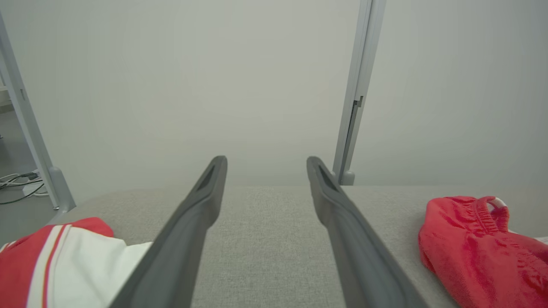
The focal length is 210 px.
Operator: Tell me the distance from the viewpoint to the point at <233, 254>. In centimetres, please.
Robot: 26.8
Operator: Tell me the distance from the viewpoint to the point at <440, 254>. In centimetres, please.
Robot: 22.7
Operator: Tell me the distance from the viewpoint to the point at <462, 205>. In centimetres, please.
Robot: 29.9
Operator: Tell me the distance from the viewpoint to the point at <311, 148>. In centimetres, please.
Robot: 69.0
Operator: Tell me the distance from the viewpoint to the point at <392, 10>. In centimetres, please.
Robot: 53.9
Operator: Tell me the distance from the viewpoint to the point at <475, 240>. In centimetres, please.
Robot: 22.5
